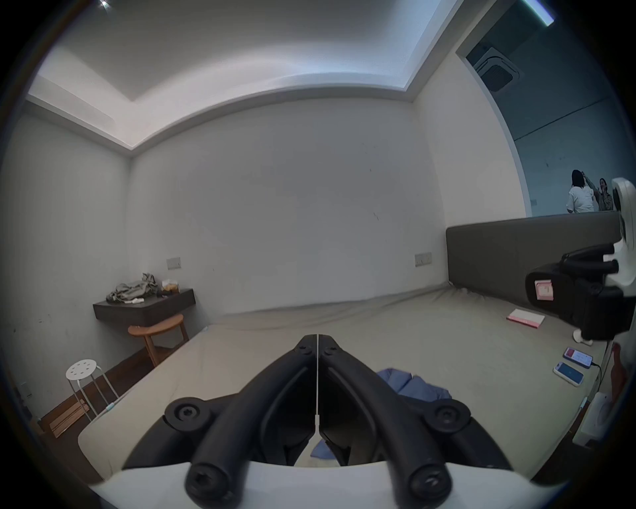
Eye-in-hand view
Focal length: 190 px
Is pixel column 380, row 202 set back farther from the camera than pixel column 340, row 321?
yes
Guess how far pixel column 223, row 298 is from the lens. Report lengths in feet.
The depth is 4.7 feet.
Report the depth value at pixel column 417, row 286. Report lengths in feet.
I'd say 4.8 feet.
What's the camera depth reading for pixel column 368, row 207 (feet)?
4.7 feet or so.
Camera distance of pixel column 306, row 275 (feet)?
Looks like 4.7 feet.
